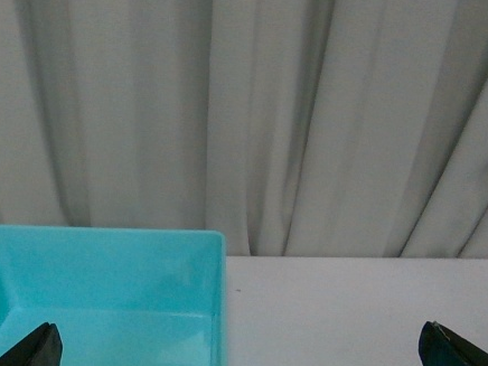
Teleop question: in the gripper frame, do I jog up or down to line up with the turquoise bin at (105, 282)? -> down
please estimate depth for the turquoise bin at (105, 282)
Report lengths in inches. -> 18.5 inches
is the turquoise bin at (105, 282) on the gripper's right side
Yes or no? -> no
